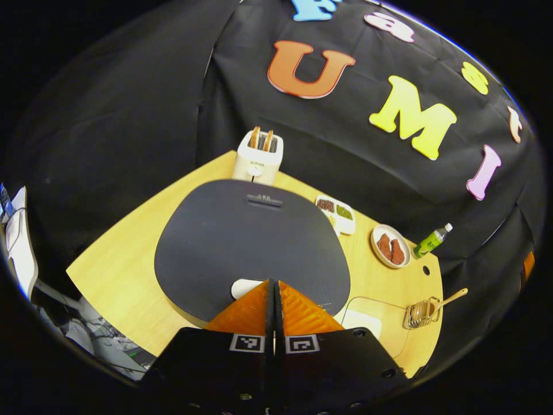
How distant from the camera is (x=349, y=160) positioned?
671 mm

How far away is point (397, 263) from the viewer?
0.480 meters

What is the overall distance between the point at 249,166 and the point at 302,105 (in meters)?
0.397

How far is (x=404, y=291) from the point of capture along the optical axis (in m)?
0.411

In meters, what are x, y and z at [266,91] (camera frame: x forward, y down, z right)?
(0.584, -0.510, -0.042)

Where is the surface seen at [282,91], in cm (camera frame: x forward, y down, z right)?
(57.1, -50.1, 2.0)

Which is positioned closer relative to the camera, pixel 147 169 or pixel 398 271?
pixel 398 271

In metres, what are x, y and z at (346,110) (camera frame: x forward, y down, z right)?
(0.554, -0.406, 0.255)

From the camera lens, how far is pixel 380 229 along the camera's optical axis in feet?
1.987

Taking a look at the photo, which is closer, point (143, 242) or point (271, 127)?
point (143, 242)

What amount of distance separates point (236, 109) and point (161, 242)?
713mm

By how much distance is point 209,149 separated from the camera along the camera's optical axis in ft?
2.685

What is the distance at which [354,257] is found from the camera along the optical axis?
482 mm

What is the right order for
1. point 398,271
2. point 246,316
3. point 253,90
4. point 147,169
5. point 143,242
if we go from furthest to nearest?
point 147,169
point 253,90
point 398,271
point 143,242
point 246,316

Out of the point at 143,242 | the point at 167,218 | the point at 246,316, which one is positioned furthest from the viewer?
the point at 167,218

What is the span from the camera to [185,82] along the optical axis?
0.506 metres

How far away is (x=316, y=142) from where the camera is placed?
66.5cm

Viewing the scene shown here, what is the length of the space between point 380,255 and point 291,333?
528 millimetres

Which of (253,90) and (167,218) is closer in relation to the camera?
(167,218)

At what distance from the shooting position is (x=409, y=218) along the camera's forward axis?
0.715m

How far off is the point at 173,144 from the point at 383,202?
994 mm

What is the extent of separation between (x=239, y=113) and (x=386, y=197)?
0.753 metres

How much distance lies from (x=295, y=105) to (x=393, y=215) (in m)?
0.696
